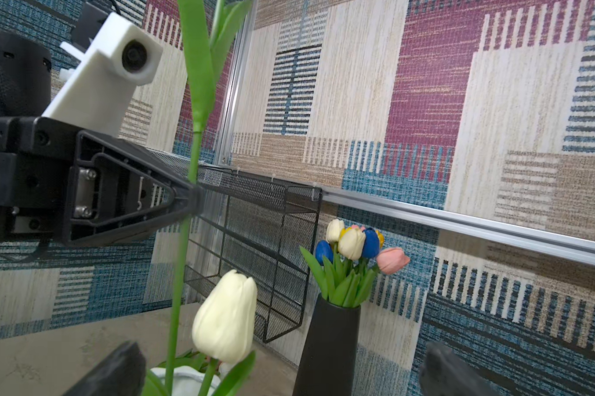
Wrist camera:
left shift needed to align gripper with the black vase located at column 325, row 372?
no
Suppose you drive the end effector forward by 100 millimetres. Would you still come up short of the black vase located at column 325, row 372?
yes
